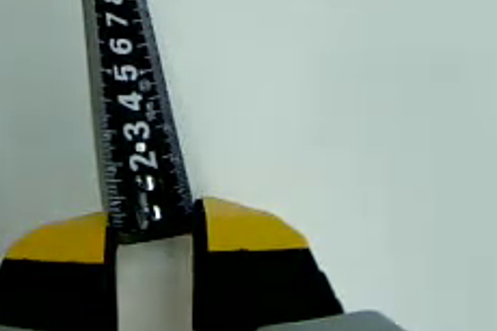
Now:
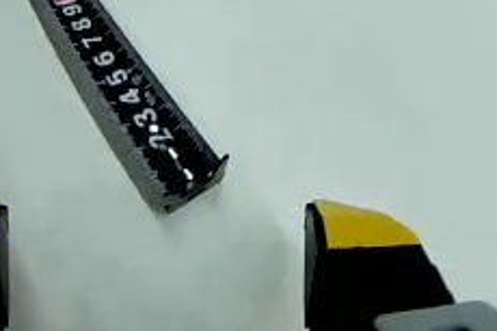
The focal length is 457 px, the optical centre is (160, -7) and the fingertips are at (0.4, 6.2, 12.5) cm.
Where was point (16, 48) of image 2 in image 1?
out of view
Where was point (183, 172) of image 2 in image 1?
[148, 210]
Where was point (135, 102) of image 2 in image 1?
[132, 109]
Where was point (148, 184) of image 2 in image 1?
[109, 208]
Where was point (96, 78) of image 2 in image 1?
[103, 65]
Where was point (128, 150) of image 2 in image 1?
[105, 161]
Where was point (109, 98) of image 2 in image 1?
[107, 94]
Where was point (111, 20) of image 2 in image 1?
[145, 7]
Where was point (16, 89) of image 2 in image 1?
[24, 54]
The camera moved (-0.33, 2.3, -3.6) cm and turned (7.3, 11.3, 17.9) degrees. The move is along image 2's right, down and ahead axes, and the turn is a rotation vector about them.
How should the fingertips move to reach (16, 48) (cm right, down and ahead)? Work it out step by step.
In image 1: out of view, so can't triangulate
Estimated depth ~ 18.9 cm
Right of the camera ~ -6.2 cm
Down from the camera ~ 2.4 cm
Offset = (right, down, depth) - fingertips = (-6.2, 2.4, 18.9) - (0.4, 6.2, 12.5) = (-6.6, -3.8, 6.4) cm
Would the fingertips close on that exact spot? no
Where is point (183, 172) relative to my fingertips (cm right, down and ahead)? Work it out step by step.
In image 1: (148, 210)
Lens distortion: too large to triangulate
Estimated depth ~ 13.9 cm
Right of the camera ~ 0.7 cm
Down from the camera ~ 5.7 cm
Offset = (right, down, depth) - fingertips = (0.7, 5.7, 13.9) - (0.4, 6.2, 12.5) = (0.3, -0.5, 1.4) cm
Would the fingertips close on that exact spot? maybe
